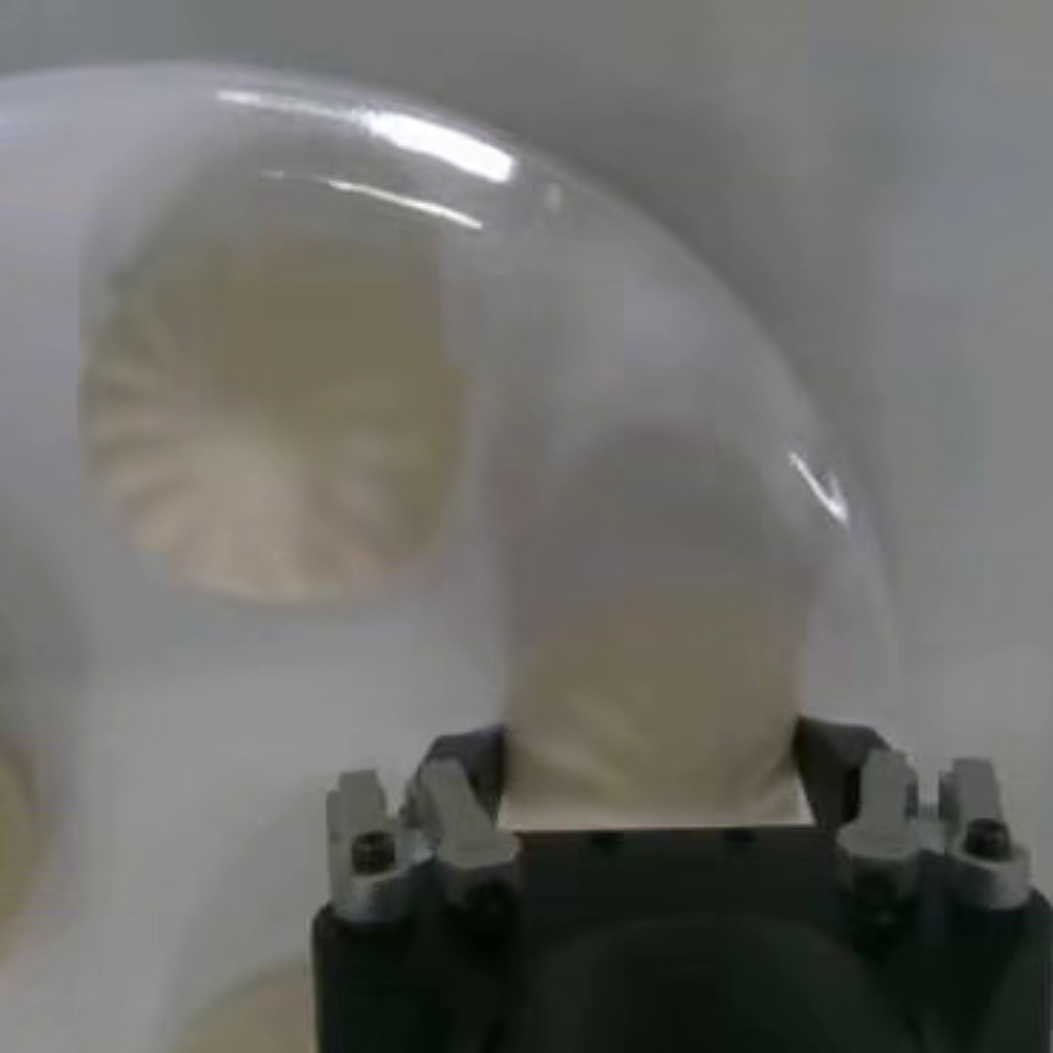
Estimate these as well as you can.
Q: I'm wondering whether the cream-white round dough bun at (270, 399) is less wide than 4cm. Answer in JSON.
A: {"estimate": false}
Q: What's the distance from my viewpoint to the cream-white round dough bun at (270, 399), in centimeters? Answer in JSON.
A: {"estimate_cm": 22.8}
